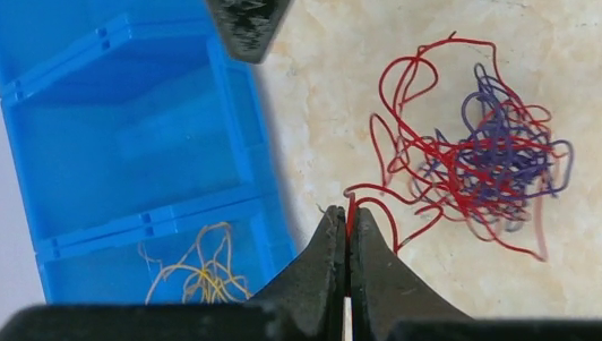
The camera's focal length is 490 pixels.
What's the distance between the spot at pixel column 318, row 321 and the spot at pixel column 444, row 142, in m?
0.317

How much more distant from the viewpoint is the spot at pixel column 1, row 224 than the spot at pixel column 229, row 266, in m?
0.185

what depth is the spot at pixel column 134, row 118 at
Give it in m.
0.563

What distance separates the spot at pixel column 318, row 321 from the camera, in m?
0.068

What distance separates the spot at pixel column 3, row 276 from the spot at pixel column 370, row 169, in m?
0.540

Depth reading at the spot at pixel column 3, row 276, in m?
0.680

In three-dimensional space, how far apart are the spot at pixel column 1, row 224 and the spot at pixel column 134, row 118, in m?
0.272

